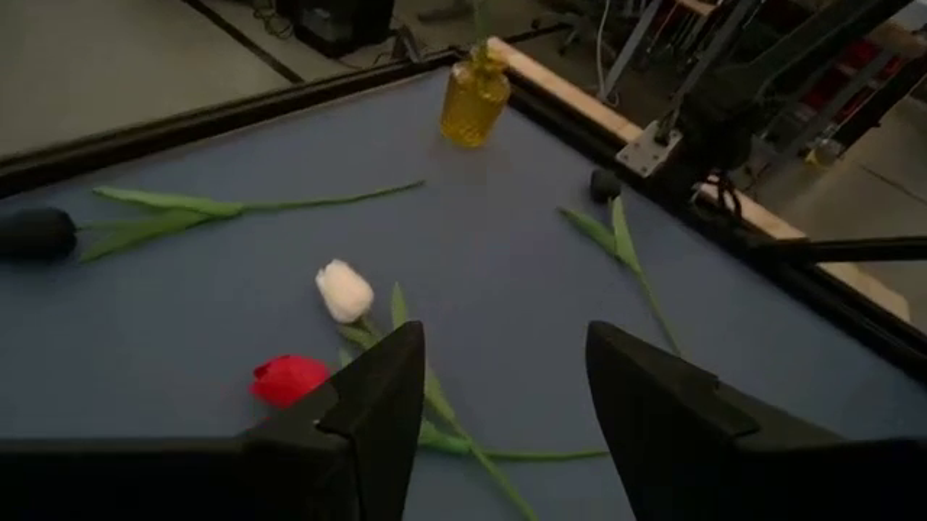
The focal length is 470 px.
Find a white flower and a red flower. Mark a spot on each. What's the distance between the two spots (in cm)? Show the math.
White flower: at (345, 290), depth ≈ 33.6 cm
Red flower: at (290, 379), depth ≈ 27.5 cm
Gap across the image ≈ 5.2 cm
Depth gap = 33.6 - 27.5 = 6.1 cm
Distance = sqrt(gap across the image^2 + depth gap^2) = sqrt(5.2^2 + 6.1^2) = 8.0 cm
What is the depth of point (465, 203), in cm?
49.0
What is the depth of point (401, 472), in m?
0.084
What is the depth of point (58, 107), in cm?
156.5
